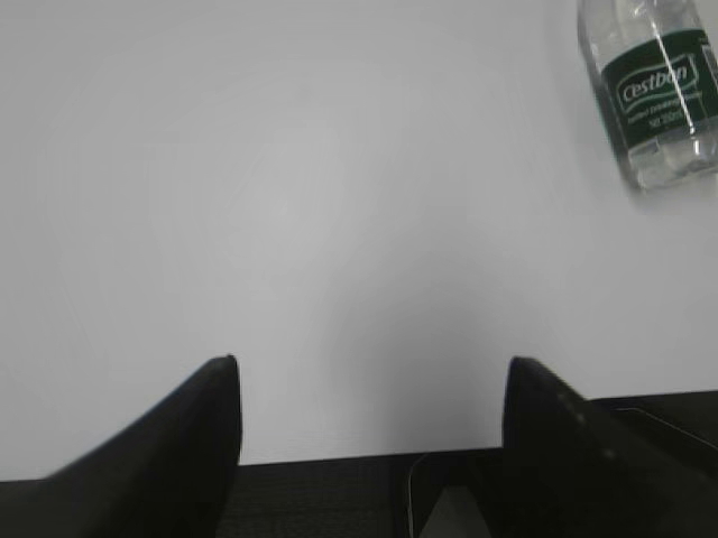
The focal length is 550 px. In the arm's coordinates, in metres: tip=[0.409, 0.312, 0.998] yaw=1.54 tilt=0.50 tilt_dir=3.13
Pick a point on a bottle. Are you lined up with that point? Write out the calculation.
Bottle: at (649, 49)
Going straight down, the gripper lands at: (367, 349)
Error right in the picture ≈ 0.158 m
Error up in the picture ≈ 0.173 m
Picture right, in the arm's axes = (cos(yaw), sin(yaw)) = (cos(1.54), sin(1.54)) = (0.031, 1.000)
Picture up, in the arm's axes = (-sin(yaw), cos(yaw)) = (-1.000, 0.031)
Move = error right × picture right + error up × picture up = 0.158 × (0.031, 1.000) + 0.173 × (-1.000, 0.031) = (-0.168, 0.163) m
Goal = tip + move = (0.409, 0.312) + (-0.168, 0.163) = (0.241, 0.475) m
Distance to move = √((-0.168)² + 0.163²) = 0.234 m
Lined up (within 0.02 m)? 0.234 ≥ 0.02, so no
